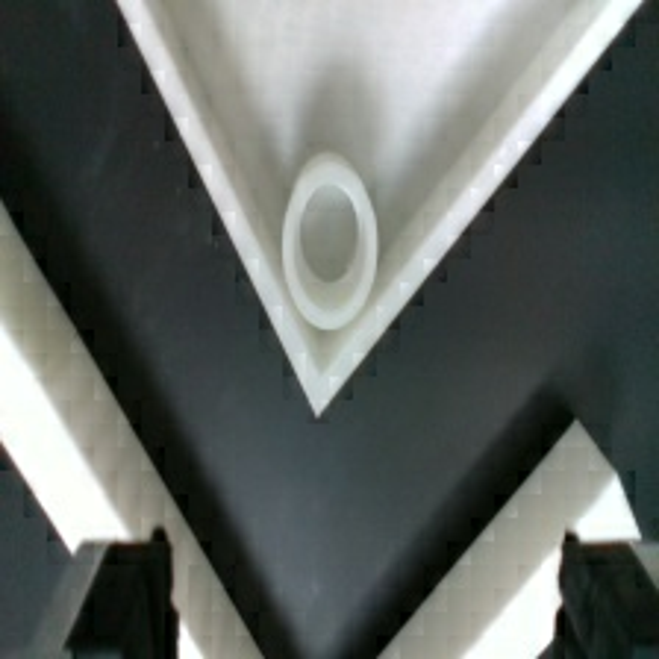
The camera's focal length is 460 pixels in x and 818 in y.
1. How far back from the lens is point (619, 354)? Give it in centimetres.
approx. 19.6 cm
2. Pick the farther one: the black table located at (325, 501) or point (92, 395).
the black table located at (325, 501)
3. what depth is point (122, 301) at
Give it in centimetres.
approx. 18.5 cm
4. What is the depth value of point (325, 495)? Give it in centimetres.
approx. 20.3 cm
